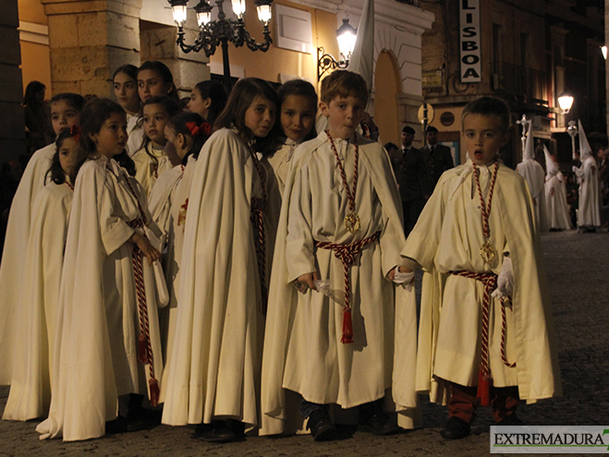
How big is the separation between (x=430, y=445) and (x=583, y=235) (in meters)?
15.6

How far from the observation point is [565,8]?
41.9 meters

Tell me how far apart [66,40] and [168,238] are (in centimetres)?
1048

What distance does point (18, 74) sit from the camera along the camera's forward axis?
42.3 ft

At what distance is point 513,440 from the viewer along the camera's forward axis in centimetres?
404

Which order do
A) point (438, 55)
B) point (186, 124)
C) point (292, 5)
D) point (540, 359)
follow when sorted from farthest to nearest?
point (438, 55), point (292, 5), point (186, 124), point (540, 359)

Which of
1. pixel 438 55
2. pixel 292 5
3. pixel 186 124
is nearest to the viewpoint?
pixel 186 124

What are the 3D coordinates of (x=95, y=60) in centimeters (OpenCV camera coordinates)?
(-324, -260, 1428)

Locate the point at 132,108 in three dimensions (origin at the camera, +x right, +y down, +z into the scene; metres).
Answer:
(-1.15, -0.80, 6.19)

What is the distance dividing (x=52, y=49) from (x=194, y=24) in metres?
2.68

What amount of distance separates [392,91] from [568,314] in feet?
51.8

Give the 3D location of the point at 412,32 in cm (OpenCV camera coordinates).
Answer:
(280, -507, 2393)

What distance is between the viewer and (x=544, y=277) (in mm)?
4171

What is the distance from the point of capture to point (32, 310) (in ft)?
16.2

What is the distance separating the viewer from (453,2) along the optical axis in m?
33.7

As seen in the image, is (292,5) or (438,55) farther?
(438,55)

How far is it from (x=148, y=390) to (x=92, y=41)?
35.2ft

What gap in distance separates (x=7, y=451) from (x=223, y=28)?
9325 mm

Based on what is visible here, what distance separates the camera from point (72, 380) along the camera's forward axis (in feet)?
14.3

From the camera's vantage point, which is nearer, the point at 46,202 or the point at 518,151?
the point at 46,202

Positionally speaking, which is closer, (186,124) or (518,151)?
(186,124)

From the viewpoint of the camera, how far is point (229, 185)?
4351mm

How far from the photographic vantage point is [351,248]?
428cm
